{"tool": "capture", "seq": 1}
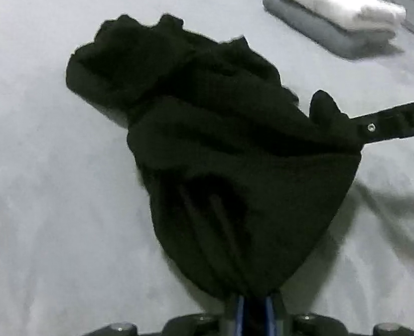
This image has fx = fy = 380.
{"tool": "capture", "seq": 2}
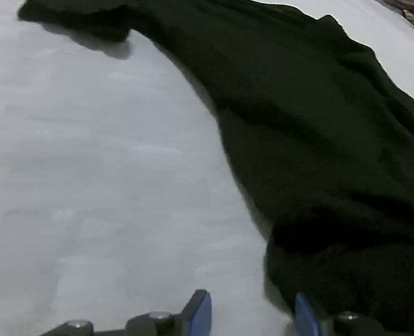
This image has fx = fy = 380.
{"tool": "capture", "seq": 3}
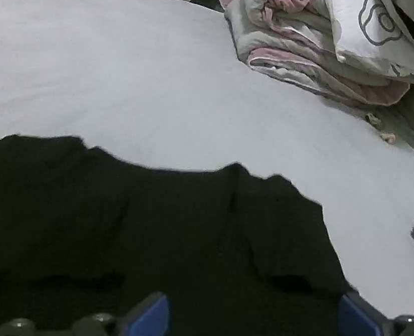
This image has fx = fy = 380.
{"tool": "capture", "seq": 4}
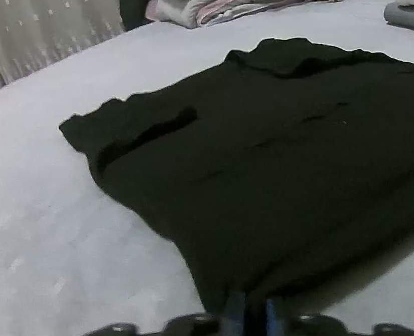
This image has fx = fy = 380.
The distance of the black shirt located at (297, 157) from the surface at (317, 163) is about 0.017 meters.
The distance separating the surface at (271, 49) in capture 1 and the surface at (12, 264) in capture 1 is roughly 0.414 meters.
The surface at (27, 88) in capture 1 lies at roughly 0.330 meters from the camera.
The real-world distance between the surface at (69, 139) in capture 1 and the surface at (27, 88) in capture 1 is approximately 0.098 meters.
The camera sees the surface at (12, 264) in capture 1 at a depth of 0.191 meters.
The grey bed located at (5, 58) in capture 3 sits 0.485 meters from the camera.
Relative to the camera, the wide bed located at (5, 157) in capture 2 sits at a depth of 0.177 meters.
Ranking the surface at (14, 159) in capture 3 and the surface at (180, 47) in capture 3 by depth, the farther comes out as the surface at (180, 47) in capture 3.
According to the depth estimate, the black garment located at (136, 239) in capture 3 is 0.304 meters from the camera.
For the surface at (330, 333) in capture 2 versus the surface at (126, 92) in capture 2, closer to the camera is the surface at (330, 333) in capture 2.
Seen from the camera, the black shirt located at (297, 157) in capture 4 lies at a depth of 0.240 meters.
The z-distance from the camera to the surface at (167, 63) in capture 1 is 0.283 meters.
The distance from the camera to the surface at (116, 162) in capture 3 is 0.376 meters.
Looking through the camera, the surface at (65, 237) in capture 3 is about 0.268 meters away.
